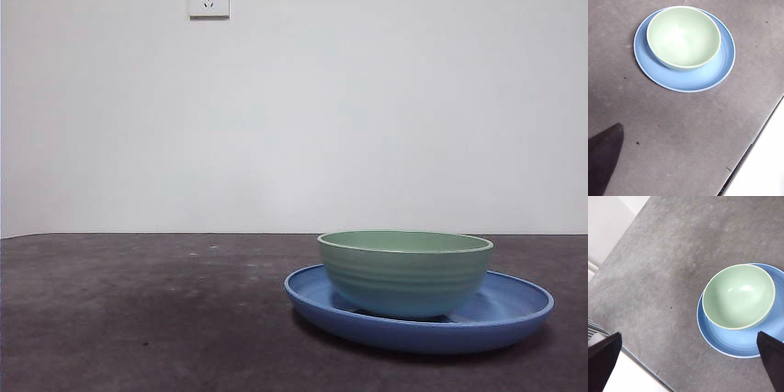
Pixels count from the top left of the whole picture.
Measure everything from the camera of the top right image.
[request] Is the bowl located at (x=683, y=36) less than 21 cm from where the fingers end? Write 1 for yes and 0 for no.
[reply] 0
